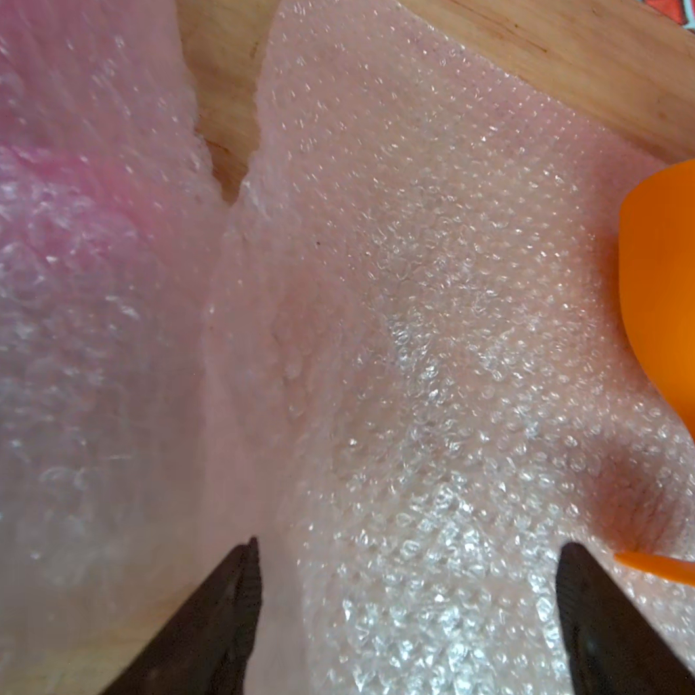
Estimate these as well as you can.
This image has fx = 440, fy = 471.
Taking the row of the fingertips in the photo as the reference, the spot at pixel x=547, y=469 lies above it.
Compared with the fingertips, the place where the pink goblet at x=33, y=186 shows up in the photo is higher.
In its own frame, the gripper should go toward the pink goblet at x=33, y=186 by 3.3 in to the left and 2.7 in up.
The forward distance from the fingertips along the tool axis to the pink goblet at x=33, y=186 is 1.5 in.
